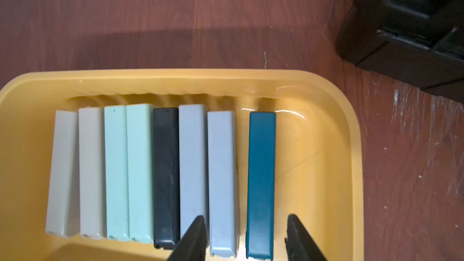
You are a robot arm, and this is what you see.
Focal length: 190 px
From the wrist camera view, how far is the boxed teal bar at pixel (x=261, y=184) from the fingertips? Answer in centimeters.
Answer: around 9.9 centimeters
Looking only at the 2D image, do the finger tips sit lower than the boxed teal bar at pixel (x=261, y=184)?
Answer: yes
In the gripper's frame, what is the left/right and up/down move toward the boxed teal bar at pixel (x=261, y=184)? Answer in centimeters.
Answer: 1.1 centimeters to the right, 5.3 centimeters down
